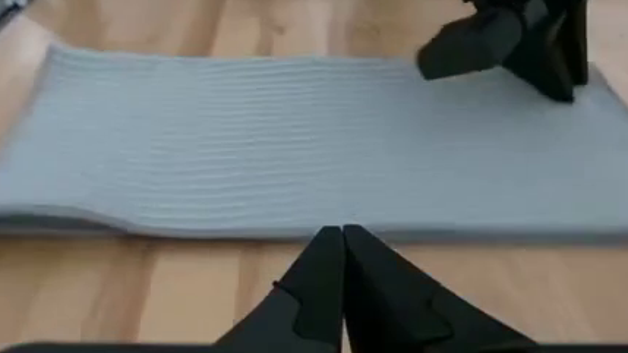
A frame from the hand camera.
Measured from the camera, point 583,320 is 206 millimetres away.
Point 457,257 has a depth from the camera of 228 millimetres.
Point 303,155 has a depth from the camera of 278 millimetres.
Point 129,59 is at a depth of 353 millimetres.
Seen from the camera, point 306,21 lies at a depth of 424 millimetres.
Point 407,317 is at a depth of 66 millimetres.
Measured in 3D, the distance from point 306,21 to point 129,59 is 160 millimetres.
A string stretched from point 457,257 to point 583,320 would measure 56 millimetres.
